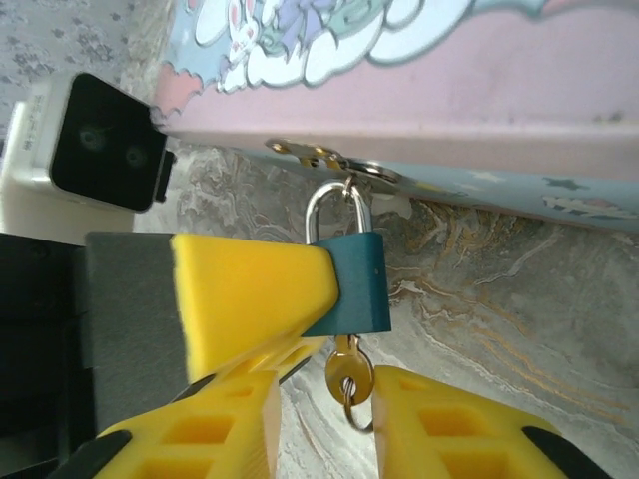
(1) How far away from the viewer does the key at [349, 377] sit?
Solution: Approximately 9.1 cm.
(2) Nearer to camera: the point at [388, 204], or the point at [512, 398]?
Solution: the point at [512, 398]
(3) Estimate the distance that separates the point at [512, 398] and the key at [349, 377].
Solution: Around 5.7 cm.
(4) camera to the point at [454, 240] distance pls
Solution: It's 13.5 cm away.
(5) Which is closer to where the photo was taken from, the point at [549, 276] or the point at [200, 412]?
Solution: The nearer one is the point at [200, 412].
